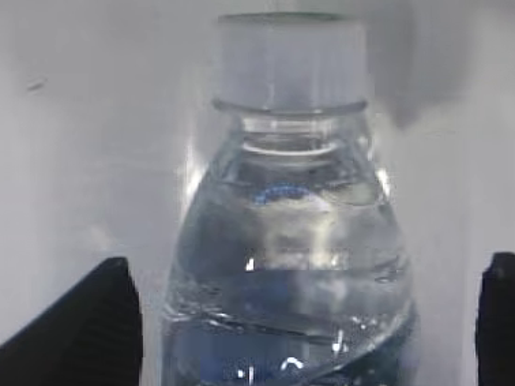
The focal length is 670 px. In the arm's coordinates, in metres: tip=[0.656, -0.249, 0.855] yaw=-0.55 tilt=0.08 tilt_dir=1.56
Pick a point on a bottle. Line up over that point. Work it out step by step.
Bottle: pixel (289, 296)
Where the gripper would land: (307, 236)
Gap right in the picture ~ -0.003 m
Gap up in the picture ~ -0.012 m
Picture right, in the arm's axes = (cos(yaw), sin(yaw)) = (cos(-0.55), sin(-0.55)) = (0.853, -0.523)
Picture up, in the arm's axes = (-sin(yaw), cos(yaw)) = (0.523, 0.853)
Move = gap right * picture right + gap up * picture up = -0.003 * (0.853, -0.523) + (-0.012) * (0.523, 0.853) = (-0.009, -0.009) m
New position = tip + move = (0.656, -0.249) + (-0.009, -0.009) = (0.647, -0.258) m
Length of the move = sqrt((-0.009)**2 + (-0.009)**2) = 0.013 m
Lined up before moving (within 0.02 m)? 0.013 < 0.02, so yes
